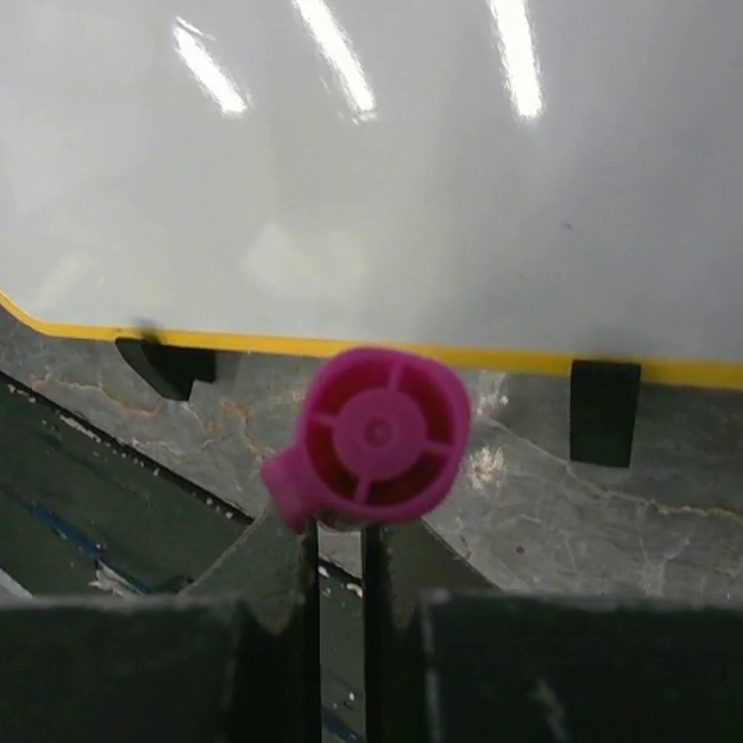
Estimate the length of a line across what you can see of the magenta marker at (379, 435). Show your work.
True size ≈ 1.6 cm
Edges: (295, 442), (467, 428)
Size in pixels = √((467 − 295)² + (442 − 428)²) = 173 px
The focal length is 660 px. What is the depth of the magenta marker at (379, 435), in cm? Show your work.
Distance from the camera = focal length × true size / size in pixels = 660 × 1.6 / 173 = 6.1 cm
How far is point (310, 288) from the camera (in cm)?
16.9
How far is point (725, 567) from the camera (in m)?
0.161
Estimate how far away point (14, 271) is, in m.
0.243
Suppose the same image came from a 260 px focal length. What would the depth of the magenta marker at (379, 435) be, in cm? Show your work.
Distance from the camera = focal length × true size / size in pixels = 260 × 1.6 / 173 = 2.4 cm
